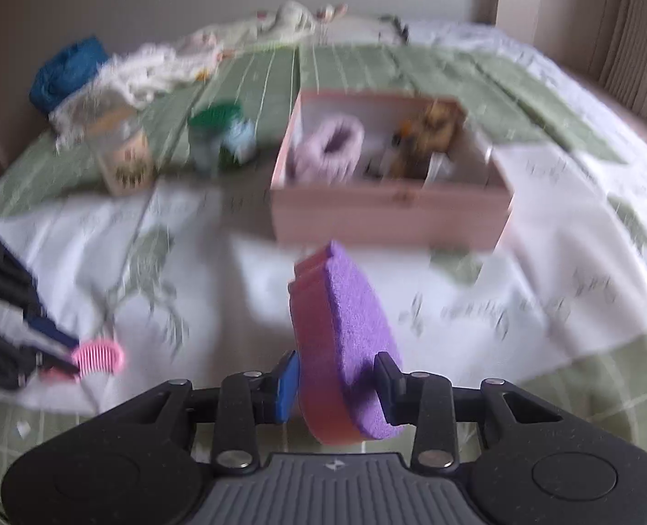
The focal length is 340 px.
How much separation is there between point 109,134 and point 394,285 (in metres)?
0.34

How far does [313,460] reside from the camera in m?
0.06

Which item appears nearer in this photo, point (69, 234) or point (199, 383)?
point (199, 383)

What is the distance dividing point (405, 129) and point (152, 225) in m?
0.30

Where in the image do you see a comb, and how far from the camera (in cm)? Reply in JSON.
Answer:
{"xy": [100, 359], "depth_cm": 22.9}

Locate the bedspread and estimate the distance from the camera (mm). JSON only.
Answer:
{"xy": [536, 290], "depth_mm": 249}

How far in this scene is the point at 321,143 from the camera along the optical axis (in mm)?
308

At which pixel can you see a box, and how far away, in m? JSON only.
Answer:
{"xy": [390, 208], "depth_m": 0.259}

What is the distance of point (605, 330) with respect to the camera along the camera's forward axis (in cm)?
19.3

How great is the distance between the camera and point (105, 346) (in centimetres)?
23.6

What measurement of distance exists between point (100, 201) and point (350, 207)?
0.34 metres

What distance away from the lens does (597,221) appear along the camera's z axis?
269 mm

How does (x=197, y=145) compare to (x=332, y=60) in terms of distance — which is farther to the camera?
(x=332, y=60)

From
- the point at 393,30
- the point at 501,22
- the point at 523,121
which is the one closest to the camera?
the point at 523,121

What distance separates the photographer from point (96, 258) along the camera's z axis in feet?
1.01

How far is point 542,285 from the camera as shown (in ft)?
0.82

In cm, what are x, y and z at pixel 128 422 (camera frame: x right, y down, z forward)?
(-4.8, 3.8, 6.6)

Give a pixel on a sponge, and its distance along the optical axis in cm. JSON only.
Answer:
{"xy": [349, 336], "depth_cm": 12.9}

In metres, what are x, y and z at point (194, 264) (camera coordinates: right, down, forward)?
(-0.117, 0.001, 0.295)

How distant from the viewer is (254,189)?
36.1cm

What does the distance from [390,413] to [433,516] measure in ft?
0.19
